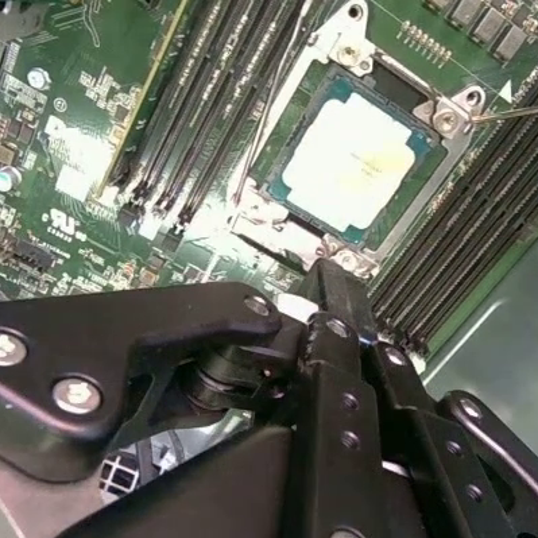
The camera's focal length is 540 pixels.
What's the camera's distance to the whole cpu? 21.6 cm
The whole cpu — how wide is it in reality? 5.7 cm
